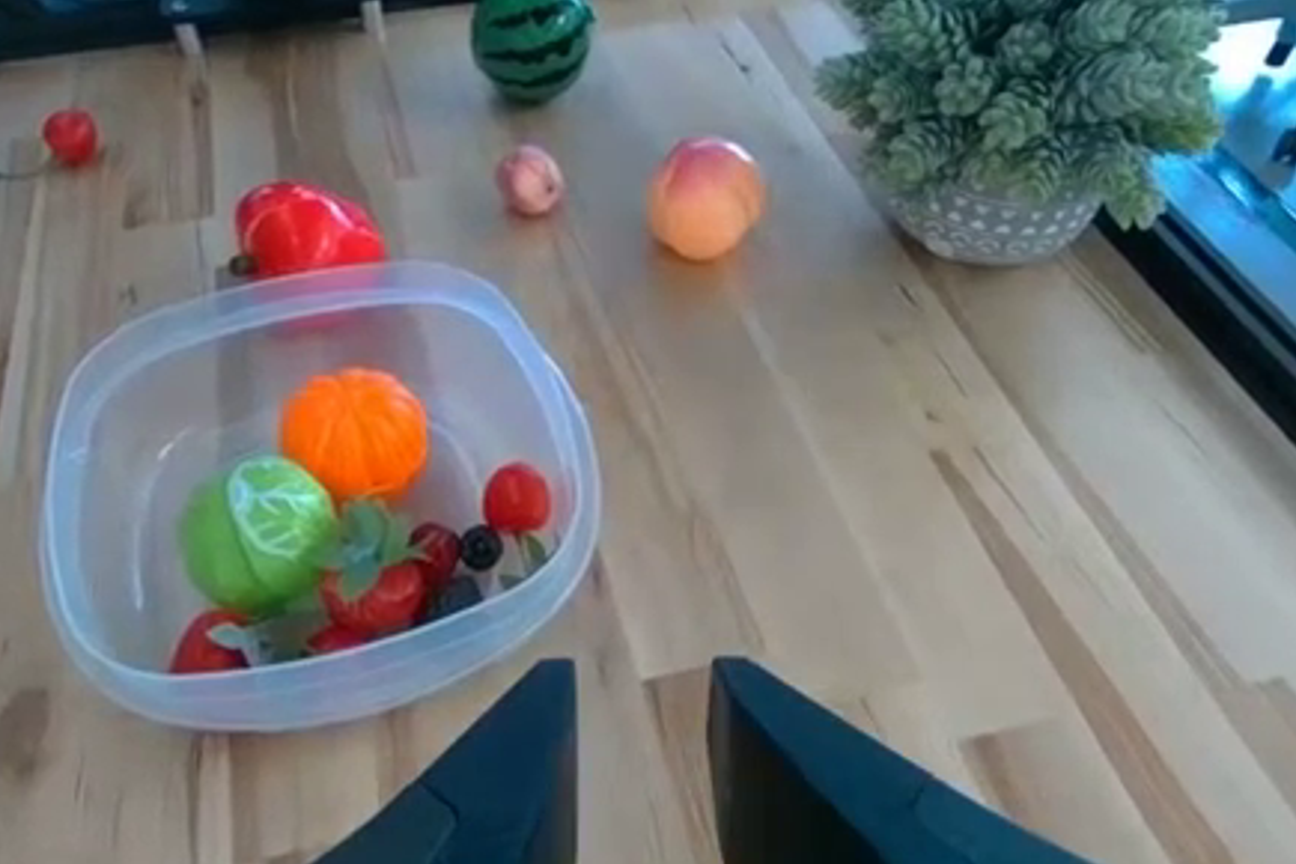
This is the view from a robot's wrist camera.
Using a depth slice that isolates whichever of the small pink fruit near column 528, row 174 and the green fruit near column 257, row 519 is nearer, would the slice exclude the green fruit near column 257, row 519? no
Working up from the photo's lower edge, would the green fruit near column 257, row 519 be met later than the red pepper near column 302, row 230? no
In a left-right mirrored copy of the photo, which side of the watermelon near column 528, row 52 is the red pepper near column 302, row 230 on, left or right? right
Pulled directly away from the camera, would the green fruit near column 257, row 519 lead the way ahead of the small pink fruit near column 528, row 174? no
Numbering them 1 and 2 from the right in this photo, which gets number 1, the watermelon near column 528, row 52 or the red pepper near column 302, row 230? the watermelon
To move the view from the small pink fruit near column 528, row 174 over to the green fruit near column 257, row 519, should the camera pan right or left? left
